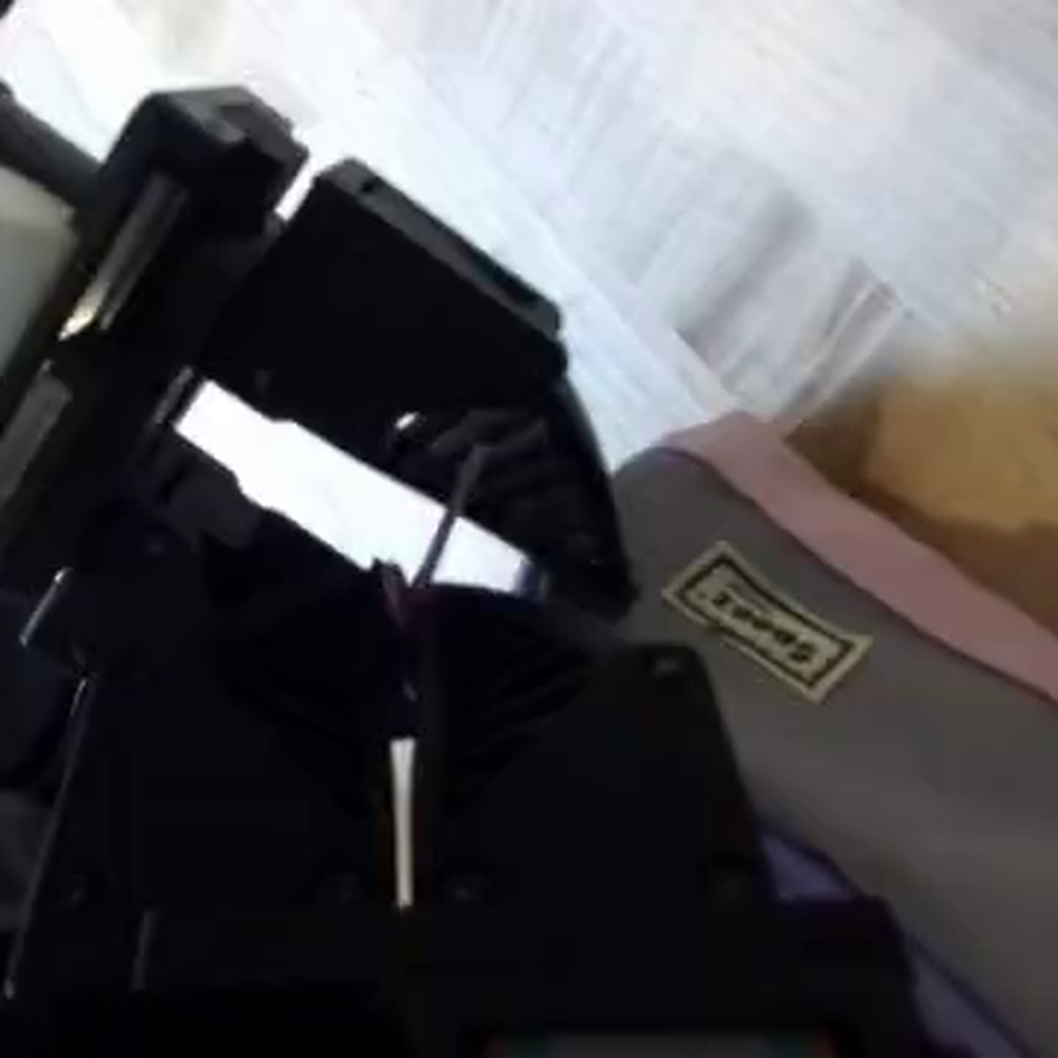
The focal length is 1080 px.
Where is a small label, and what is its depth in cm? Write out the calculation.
Location: (721, 592)
Opposite edges: (689, 567), (847, 674)
Size in the image = sqrt((847 - 689)^2 + (674 - 567)^2) = 191 px
Real size: about 3.8 cm
Distance = focal length * real size / size in the image = 1080 * 3.8 / 191 = 21.5 cm
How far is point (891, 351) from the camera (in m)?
0.26
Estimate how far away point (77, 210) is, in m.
0.17
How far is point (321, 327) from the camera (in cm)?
17.1
